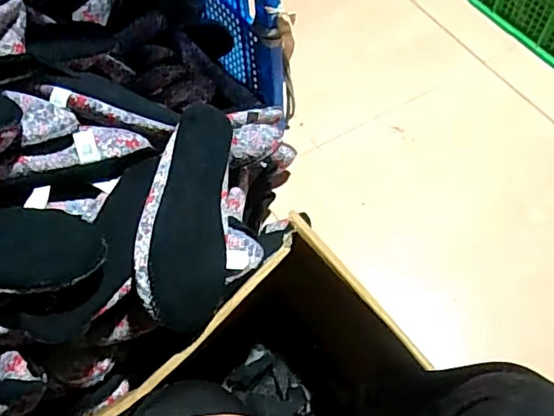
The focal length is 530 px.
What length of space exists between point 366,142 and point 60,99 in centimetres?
61.5

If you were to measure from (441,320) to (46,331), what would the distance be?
0.64 meters

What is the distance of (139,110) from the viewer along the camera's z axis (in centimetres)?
68.8

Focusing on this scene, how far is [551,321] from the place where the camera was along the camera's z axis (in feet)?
2.88

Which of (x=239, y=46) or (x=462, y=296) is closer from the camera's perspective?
(x=462, y=296)

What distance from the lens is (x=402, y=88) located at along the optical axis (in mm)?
1191

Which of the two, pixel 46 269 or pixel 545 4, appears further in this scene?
pixel 545 4

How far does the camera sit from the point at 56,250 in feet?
1.62

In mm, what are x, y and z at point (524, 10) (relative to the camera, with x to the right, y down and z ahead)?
(583, -465, 1240)

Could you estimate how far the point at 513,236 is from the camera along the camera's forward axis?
0.95 metres

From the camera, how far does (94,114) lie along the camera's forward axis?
0.68 metres

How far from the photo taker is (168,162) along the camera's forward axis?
60.5cm

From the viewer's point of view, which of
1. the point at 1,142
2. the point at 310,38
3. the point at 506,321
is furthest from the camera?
the point at 310,38

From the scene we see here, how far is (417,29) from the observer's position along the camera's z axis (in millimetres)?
1304

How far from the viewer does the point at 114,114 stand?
26.42 inches

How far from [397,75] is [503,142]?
296mm

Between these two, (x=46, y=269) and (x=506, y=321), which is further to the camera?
(x=506, y=321)

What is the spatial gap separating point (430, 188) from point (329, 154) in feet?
0.68

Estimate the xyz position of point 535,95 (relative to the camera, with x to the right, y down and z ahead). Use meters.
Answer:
(0.590, -0.256, 1.198)

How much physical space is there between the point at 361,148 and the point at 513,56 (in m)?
0.46

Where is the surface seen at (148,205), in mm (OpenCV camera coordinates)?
(-139, -2, 572)

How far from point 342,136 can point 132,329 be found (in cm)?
65.1

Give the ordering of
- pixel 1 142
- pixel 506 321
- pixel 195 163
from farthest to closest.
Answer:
pixel 506 321, pixel 195 163, pixel 1 142
